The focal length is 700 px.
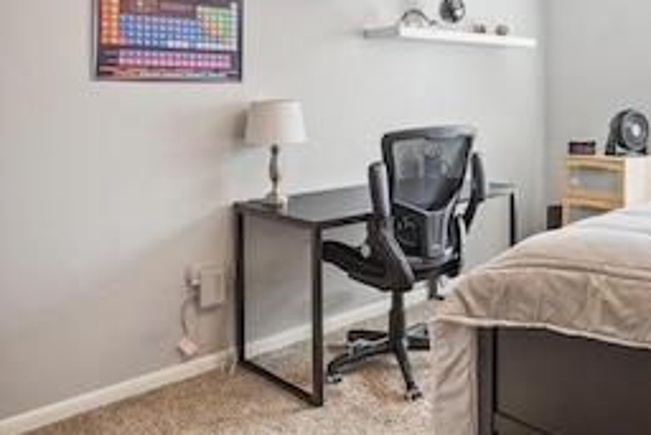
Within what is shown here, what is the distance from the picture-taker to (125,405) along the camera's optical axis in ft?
10.1

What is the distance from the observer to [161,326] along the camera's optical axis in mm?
3224

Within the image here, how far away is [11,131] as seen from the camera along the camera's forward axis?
2787mm

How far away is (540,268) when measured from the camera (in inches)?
75.0

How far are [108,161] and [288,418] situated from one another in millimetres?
1230

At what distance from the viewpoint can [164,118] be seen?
123 inches

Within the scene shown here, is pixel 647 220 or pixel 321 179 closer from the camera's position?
pixel 647 220

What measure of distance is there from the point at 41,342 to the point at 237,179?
1.00m

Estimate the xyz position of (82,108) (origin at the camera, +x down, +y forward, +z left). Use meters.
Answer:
(-0.43, 2.92, 0.90)

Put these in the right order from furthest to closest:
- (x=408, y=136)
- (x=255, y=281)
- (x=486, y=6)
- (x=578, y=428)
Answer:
(x=486, y=6)
(x=255, y=281)
(x=408, y=136)
(x=578, y=428)

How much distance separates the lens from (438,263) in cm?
305

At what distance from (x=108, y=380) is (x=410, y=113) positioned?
200 cm

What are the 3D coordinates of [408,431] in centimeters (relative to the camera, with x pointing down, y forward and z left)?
(77, 265, -32)

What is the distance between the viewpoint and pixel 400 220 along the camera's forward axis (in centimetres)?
301

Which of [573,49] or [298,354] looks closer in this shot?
[298,354]

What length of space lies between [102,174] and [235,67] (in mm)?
727

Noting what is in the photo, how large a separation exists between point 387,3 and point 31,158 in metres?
1.92

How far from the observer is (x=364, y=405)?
114 inches

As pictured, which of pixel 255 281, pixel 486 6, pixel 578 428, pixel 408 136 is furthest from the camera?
pixel 486 6

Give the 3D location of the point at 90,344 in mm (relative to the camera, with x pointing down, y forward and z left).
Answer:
(479, 3047, 873)

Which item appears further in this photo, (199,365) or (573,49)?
(573,49)

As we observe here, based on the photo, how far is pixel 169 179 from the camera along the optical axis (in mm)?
3165

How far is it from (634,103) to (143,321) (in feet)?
10.2
